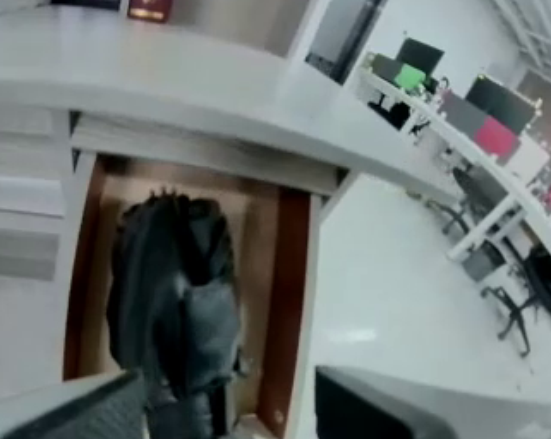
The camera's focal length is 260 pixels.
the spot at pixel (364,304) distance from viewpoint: 47.4 in.
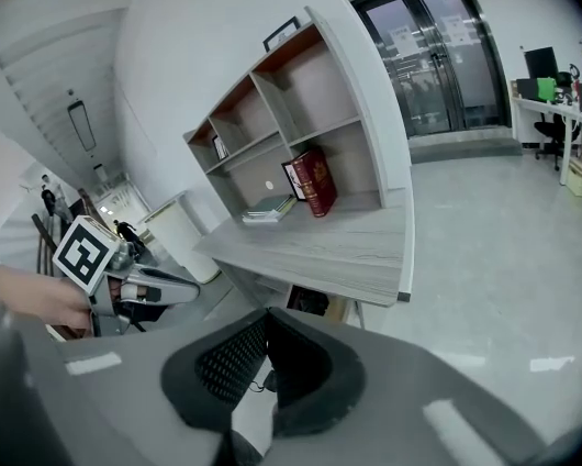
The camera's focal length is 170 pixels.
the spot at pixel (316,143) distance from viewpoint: 24.0 in.
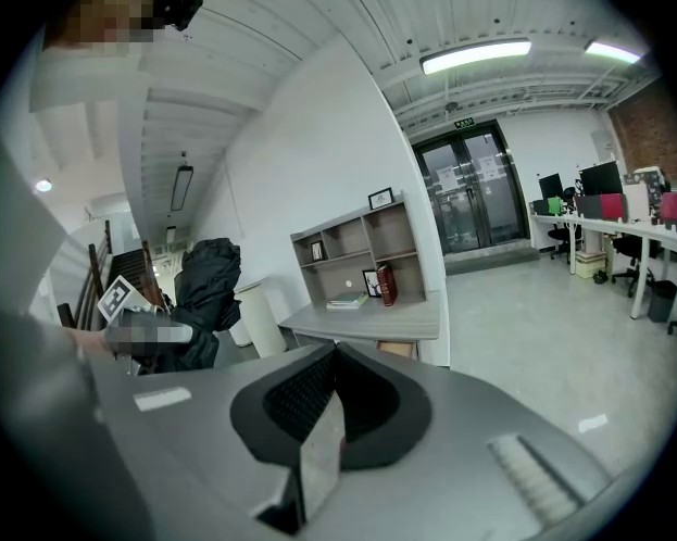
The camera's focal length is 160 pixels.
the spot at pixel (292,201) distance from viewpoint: 51.4 in.
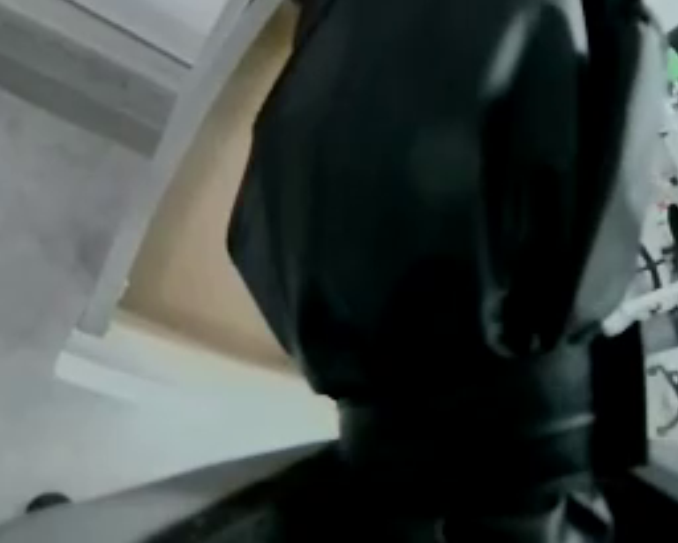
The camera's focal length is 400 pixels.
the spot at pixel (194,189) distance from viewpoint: 9.2 in.
